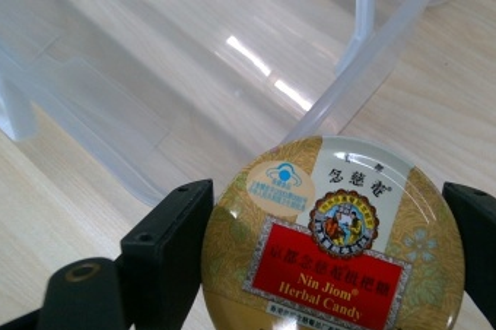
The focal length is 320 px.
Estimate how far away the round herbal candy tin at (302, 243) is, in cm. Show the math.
True size ≈ 5.8 cm
Opposite edges: (204, 243), (460, 243)
Size in pixels = 460 − 204 = 256 px
Distance = focal length × true size ÷ size in pixels = 320 × 5.8 ÷ 256 = 7.2 cm
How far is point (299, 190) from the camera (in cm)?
7.3
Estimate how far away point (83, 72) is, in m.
0.236
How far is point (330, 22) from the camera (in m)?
0.237
